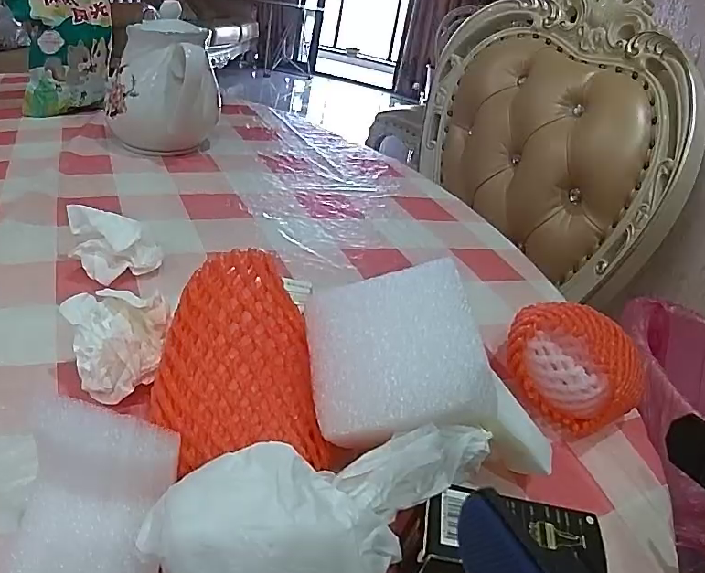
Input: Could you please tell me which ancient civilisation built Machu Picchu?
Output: Machu Picchu was built by the Inca civilisation.
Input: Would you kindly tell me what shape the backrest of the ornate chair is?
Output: Rounded, somewhat like a heart
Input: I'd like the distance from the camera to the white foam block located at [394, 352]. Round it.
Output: 22 cm.
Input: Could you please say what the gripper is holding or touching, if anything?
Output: It doesn't appear to be holding anything
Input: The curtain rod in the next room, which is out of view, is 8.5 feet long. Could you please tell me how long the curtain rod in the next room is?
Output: 8.5 feet
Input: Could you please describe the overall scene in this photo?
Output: A table with a red and white checked cover holds foam packaging, crumpled white paper and other odds and ends. A white pot and a green packet stand towards the back. An ornate chair with a tufted tan back is beside the table, and a bright glass doorway can be seen beyond it.
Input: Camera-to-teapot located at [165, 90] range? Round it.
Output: 52 cm.
